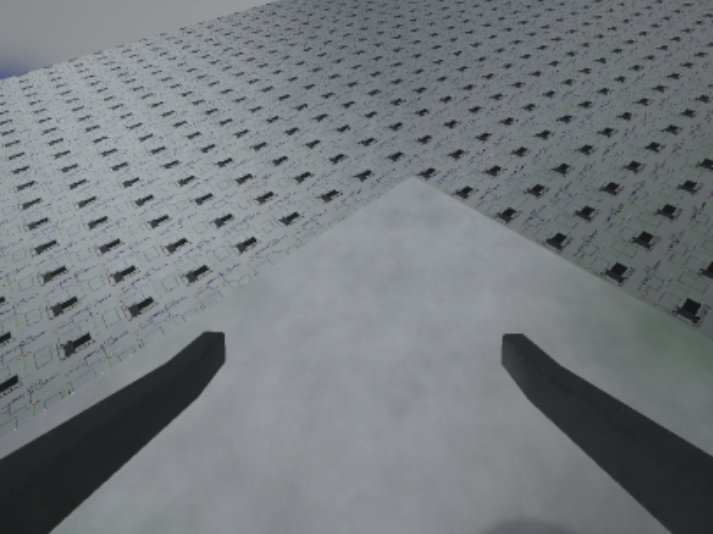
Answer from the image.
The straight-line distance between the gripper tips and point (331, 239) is 44.6 centimetres.
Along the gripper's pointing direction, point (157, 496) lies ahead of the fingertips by 19.3 centimetres.
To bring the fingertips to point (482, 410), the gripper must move 11.7 centimetres right, 17.1 centimetres down and 23.1 centimetres forward.
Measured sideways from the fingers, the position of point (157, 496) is 18.8 centimetres left.
